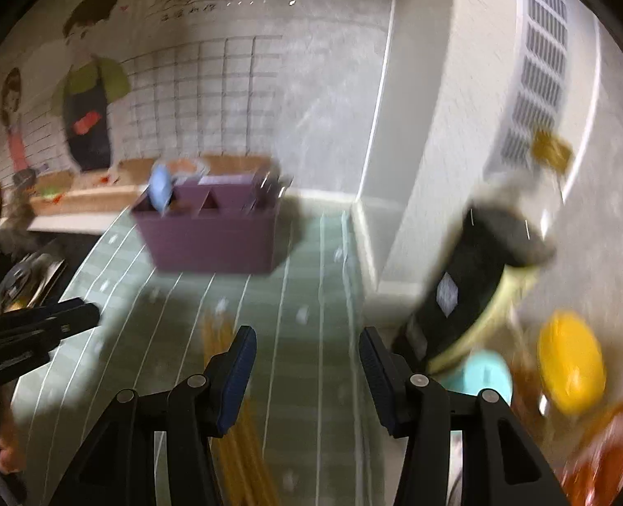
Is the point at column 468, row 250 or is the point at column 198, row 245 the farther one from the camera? the point at column 198, row 245
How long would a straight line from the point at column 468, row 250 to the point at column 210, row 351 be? 267 mm
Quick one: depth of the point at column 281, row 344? 269 mm
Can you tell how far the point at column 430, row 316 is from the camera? 205 mm
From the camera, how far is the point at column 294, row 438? 189 mm
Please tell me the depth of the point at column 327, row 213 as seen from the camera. 432 mm
